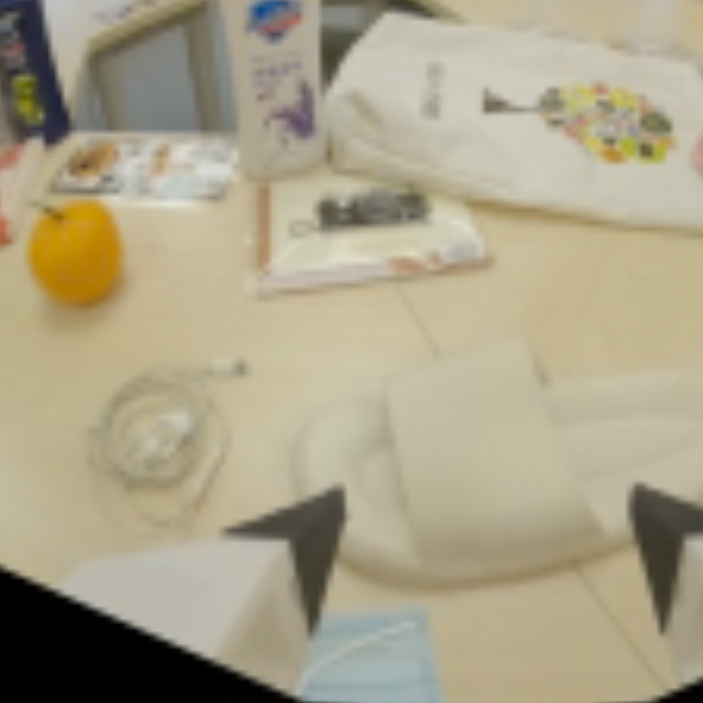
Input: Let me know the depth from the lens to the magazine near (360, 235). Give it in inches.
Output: 14.9 in
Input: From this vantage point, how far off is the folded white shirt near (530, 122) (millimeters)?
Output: 453 mm
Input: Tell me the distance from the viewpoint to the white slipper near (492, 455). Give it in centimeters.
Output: 24.0 cm
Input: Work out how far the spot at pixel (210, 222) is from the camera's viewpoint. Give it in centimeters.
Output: 40.8 cm
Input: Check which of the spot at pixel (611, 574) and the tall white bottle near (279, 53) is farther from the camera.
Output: the tall white bottle near (279, 53)
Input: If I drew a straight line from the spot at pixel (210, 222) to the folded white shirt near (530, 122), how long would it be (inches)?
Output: 11.8 in
